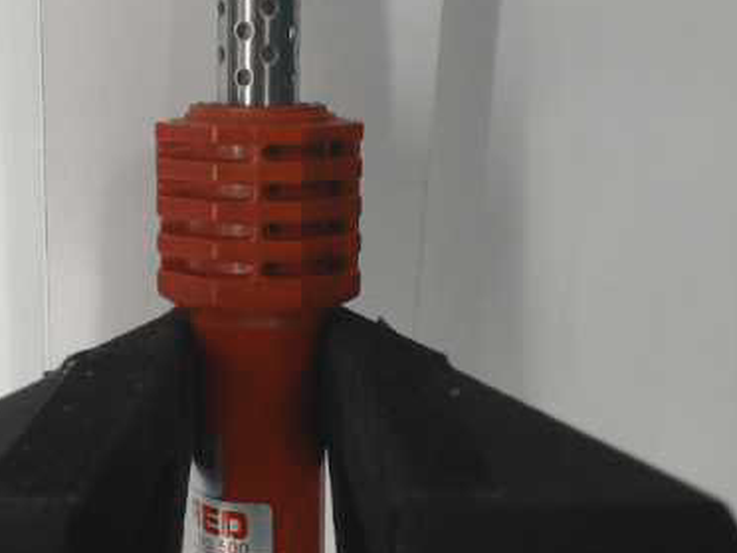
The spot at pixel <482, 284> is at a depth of 216 mm.
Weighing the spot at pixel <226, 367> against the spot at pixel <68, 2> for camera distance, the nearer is the spot at pixel <226, 367>.
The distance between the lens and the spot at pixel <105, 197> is 197 mm.
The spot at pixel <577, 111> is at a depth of 209 mm.
